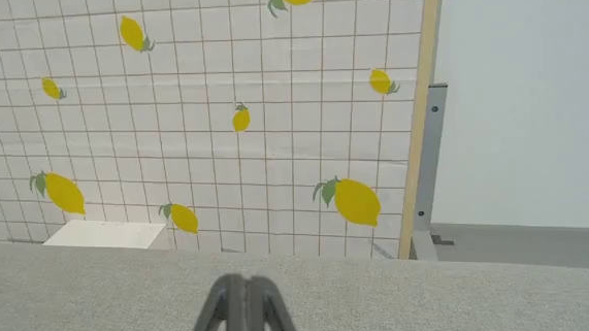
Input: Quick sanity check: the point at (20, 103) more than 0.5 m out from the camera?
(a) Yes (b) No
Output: a
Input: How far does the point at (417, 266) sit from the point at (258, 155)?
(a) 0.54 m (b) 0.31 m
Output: a
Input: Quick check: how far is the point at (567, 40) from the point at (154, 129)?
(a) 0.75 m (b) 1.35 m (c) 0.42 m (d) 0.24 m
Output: a
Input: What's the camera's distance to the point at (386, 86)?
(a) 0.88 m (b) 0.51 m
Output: a
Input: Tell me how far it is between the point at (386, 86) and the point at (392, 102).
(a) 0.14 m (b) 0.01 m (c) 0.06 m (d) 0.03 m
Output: d
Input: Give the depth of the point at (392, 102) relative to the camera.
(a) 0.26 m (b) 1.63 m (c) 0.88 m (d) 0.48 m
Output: c
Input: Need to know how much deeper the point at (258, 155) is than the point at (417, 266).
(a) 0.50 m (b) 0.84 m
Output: a
